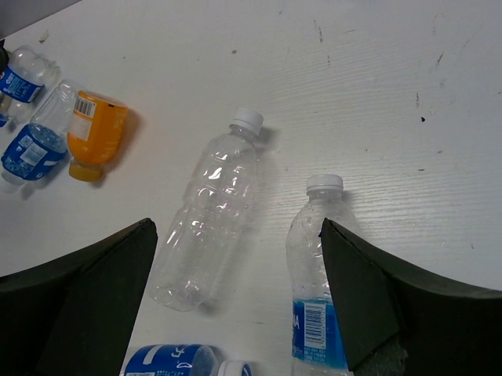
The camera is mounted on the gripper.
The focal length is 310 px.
Q: Does the white-capped bottle located at (206, 226) fit in 3 centimetres of space side to side?
A: no
Q: The white-capped bottle located at (206, 226) — real length? Tell me briefly.
A: Best guess, 20.9 centimetres.
Q: Measure the white cap located at (248, 119) to the blue label located at (20, 89), straight line. Tell me briefly.
A: roughly 46.8 centimetres
Q: Which is farther away in this picture, the blue label located at (20, 89) or the white-capped bottle located at (206, 226)? Answer in a sentence.
A: That's the blue label.
Q: Can you tell how far the white cap located at (248, 119) is from the camera? Answer in a sentence.
A: I'd estimate 31.5 centimetres.
